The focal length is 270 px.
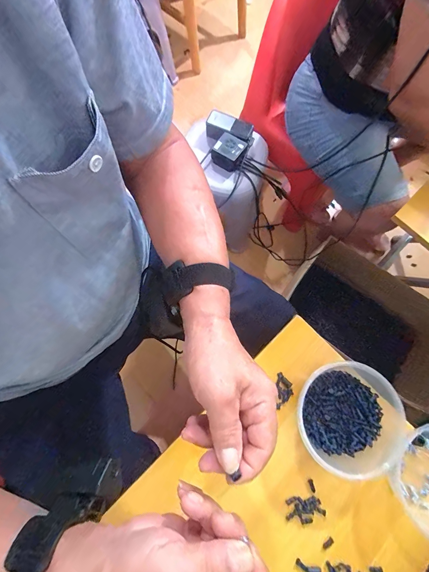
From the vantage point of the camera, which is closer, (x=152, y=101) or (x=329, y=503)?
(x=152, y=101)

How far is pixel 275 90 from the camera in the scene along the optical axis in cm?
84.5

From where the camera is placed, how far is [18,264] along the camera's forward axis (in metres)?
0.204

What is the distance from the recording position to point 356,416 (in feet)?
1.269

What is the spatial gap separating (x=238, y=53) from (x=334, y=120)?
1.324 meters

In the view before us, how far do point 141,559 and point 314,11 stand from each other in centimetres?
103.5

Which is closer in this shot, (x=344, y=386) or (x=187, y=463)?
(x=344, y=386)

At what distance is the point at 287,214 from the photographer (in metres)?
1.065

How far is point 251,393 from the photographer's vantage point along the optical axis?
21.2cm

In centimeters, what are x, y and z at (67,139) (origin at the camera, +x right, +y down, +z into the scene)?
(-10.6, -10.5, 19.3)

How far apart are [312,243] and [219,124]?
0.546 m

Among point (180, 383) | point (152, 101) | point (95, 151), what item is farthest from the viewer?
point (180, 383)

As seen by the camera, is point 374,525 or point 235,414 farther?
point 374,525

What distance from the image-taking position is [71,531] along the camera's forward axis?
215mm

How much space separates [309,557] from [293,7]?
45.46 inches

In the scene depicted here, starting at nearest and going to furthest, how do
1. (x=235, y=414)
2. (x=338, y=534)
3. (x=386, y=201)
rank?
1. (x=235, y=414)
2. (x=338, y=534)
3. (x=386, y=201)

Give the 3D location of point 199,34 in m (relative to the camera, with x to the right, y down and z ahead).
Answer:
(-0.078, -1.353, 1.442)

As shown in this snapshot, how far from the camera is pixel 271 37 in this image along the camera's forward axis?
30.90 inches

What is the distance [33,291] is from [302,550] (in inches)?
18.01

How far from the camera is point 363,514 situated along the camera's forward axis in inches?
14.62

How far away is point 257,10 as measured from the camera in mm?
1479

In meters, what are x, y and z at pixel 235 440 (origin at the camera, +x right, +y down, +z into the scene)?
(0.016, 0.121, 0.210)

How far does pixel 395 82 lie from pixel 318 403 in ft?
2.136
